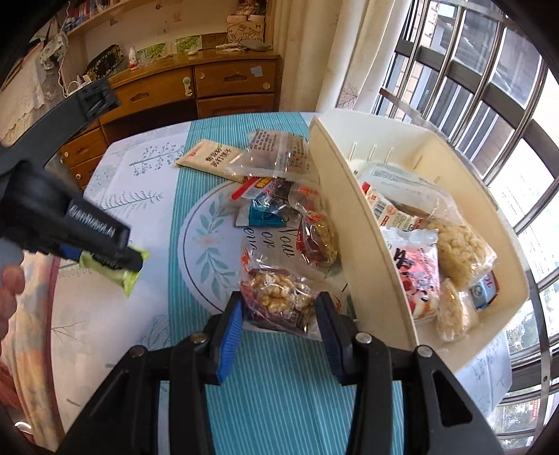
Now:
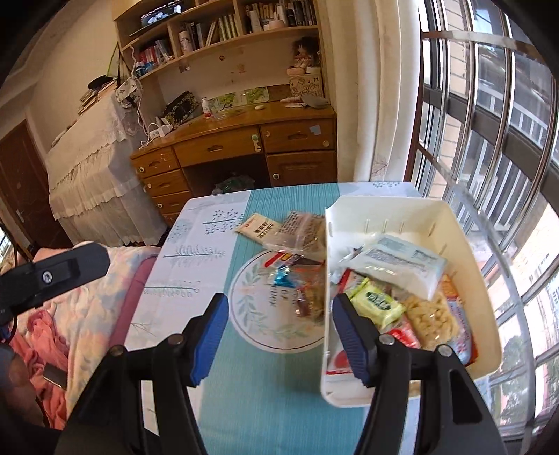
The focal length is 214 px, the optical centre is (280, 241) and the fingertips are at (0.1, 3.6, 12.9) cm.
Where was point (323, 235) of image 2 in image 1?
[314, 151]
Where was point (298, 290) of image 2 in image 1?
[296, 226]
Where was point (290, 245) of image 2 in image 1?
[268, 166]
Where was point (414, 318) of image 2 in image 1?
[444, 244]
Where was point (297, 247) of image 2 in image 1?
[279, 167]
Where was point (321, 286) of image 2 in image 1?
[329, 219]
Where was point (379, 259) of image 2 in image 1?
[392, 179]
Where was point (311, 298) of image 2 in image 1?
[324, 232]
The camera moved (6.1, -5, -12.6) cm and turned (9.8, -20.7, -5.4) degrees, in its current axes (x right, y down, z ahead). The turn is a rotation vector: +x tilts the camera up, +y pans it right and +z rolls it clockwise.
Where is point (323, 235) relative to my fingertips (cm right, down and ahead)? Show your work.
Match in image 1: (314, 151)
Lens distortion: small
Corrected for the turn = (314, 151) rotated by (-9.8, 20.7, 5.4) degrees = (405, 190)
Disparity in x = 405 - 323 = 82 px
Pixels from centre = 405 - 280 = 125 px
Depth = (focal length * move right - pixels from centre * move ahead) / disparity = (214 * 6.1 - 125 * (-12.6)) / 82 = (1305.4 - (-1575)) / 82 = 2880.4 / 82 = 35.1 cm
Right of the camera = (x - centre x) * depth / focal length = (323 - 280) * 35.1 / 214 = 7.1 cm
Down from the camera = (y - centre y) * depth / focal length = (235 - 241) * 35.1 / 214 = -1.0 cm
Offset = (right, down, depth) - fingertips = (7.1, -1.0, 35.1) - (0.1, 3.6, 12.9) = (7.0, -4.6, 22.2) cm
Between the fingers? no
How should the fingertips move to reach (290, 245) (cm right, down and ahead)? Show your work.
Match in image 1: (268, 166)
Lens distortion: small
Corrected for the turn = (268, 166) rotated by (-9.8, 20.7, 5.4) degrees = (352, 206)
Disparity in x = 352 - 290 = 62 px
Pixels from centre = 352 - 280 = 72 px
Depth = (focal length * move right - pixels from centre * move ahead) / disparity = (214 * 6.1 - 72 * (-12.6)) / 62 = (1305.4 - (-907.2)) / 62 = 2212.6 / 62 = 35.7 cm
Right of the camera = (x - centre x) * depth / focal length = (290 - 280) * 35.7 / 214 = 1.7 cm
Down from the camera = (y - centre y) * depth / focal length = (245 - 241) * 35.7 / 214 = 0.7 cm
Offset = (right, down, depth) - fingertips = (1.7, 0.7, 35.7) - (0.1, 3.6, 12.9) = (1.6, -2.9, 22.8) cm
Between the fingers? no
